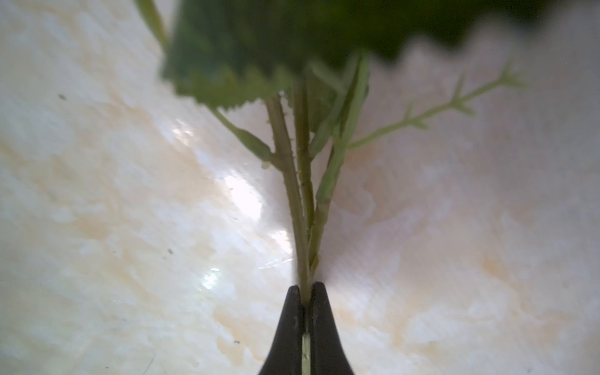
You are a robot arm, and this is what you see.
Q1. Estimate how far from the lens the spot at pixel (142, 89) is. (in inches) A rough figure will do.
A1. The spot at pixel (142, 89) sits about 3 in away.

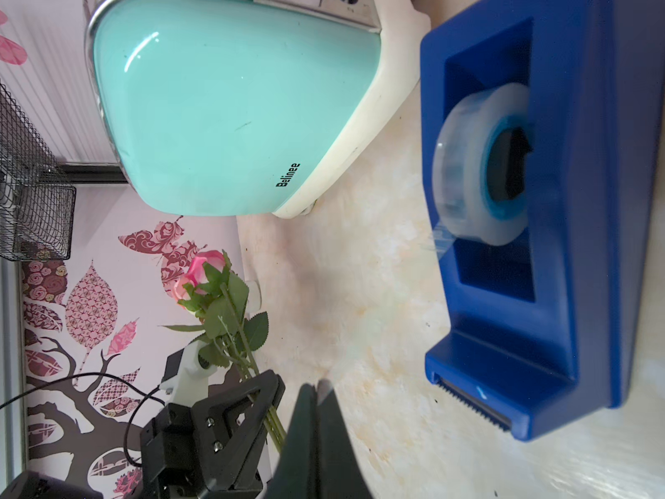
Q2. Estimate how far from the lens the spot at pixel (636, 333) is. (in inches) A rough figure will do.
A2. The spot at pixel (636, 333) sits about 5 in away.

